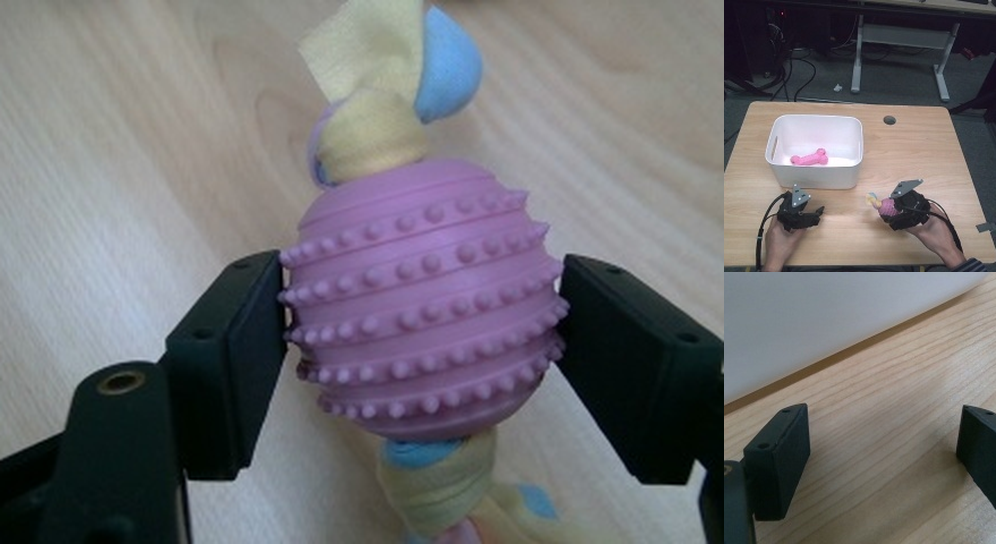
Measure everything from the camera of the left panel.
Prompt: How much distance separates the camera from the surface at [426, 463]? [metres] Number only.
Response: 0.086

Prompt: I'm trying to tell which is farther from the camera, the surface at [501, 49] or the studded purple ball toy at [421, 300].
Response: surface at [501, 49]

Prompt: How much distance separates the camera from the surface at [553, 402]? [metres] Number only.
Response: 0.157

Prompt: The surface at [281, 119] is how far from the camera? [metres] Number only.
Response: 0.182

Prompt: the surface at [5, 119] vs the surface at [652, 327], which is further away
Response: surface at [5, 119]

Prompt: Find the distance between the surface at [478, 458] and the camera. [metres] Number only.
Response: 0.088

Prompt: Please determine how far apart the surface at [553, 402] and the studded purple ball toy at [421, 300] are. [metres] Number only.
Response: 0.103

